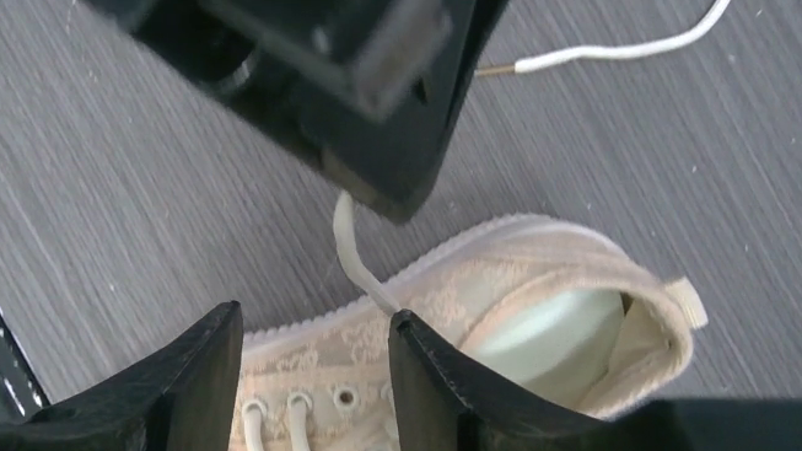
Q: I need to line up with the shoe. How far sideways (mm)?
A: 68 mm right.
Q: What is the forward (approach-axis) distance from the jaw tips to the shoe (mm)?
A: 15 mm.
